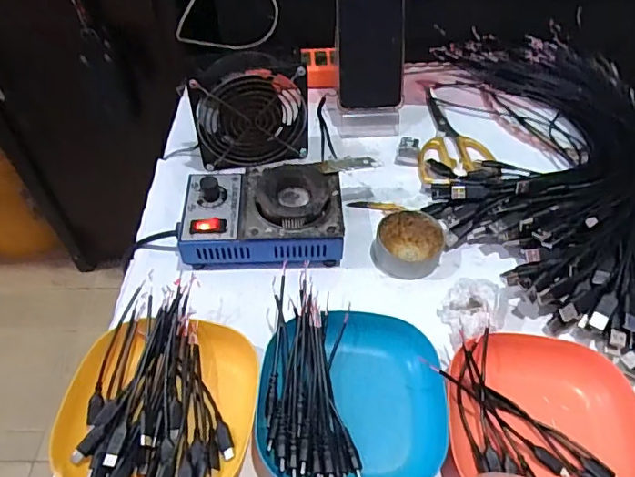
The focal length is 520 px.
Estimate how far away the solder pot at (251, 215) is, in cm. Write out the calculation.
Endpoints: (177, 225), (343, 220)
True size ~ 16.0 cm
Apparent size = sqrt((343 - 177)**2 + (225 - 220)**2) = 166 px
Depth = focal length * true size / apparent size = 520 * 16.0 / 166 = 50.1 cm
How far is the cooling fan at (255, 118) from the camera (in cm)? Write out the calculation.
Endpoints: (191, 108), (308, 108)
True size ~ 12.5 cm
Apparent size = 308 - 191 = 117 px
Depth = focal length * true size / apparent size = 520 * 12.5 / 117 = 55.6 cm
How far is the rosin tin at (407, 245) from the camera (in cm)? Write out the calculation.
Endpoints: (372, 245), (445, 245)
True size ~ 7.1 cm
Apparent size = 445 - 372 = 73 px
Depth = focal length * true size / apparent size = 520 * 7.1 / 73 = 50.6 cm
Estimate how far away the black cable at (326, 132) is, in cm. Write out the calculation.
Endpoints: (323, 95), (330, 156)
True size ~ 7.5 cm
Apparent size = sqrt((330 - 323)**2 + (156 - 95)**2) = 61 px
Depth = focal length * true size / apparent size = 520 * 7.5 / 61 = 63.9 cm
